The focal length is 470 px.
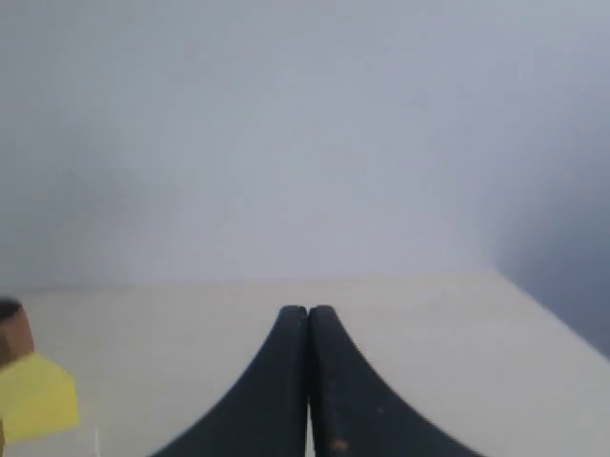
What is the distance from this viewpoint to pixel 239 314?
590 mm

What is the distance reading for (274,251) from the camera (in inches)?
27.53

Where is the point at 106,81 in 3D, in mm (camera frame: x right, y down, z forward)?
(-247, -160, 593)

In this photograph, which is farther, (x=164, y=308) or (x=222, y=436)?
(x=164, y=308)

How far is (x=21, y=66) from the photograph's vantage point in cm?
57.6

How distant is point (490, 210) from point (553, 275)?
173 millimetres

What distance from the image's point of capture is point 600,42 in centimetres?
64.8

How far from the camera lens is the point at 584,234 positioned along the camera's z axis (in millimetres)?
761

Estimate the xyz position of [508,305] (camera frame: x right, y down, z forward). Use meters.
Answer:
(0.269, 0.126, 0.621)

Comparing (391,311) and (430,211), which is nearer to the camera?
(391,311)

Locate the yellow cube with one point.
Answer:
(36, 396)

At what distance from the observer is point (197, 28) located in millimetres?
581

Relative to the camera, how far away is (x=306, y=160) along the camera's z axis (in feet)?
2.159

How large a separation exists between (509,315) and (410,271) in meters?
0.163

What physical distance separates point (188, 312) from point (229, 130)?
9.57 inches

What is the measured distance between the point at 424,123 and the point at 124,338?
0.475m

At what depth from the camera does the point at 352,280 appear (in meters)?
0.683
